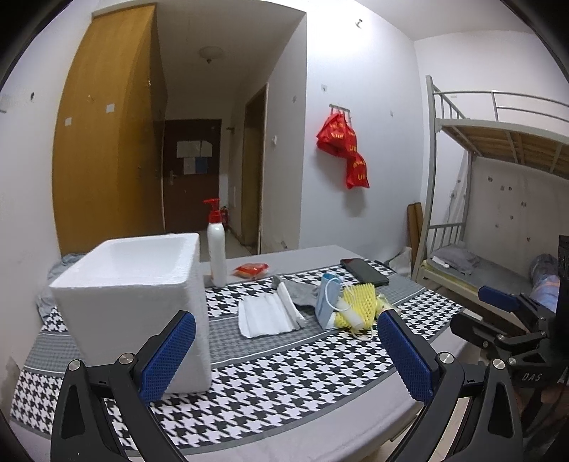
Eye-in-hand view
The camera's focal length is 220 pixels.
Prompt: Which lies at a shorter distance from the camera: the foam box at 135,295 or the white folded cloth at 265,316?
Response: the foam box

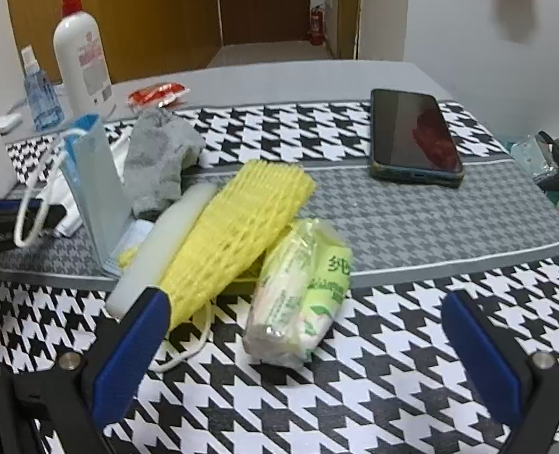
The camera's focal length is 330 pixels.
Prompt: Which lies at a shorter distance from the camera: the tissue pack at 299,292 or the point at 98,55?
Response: the tissue pack at 299,292

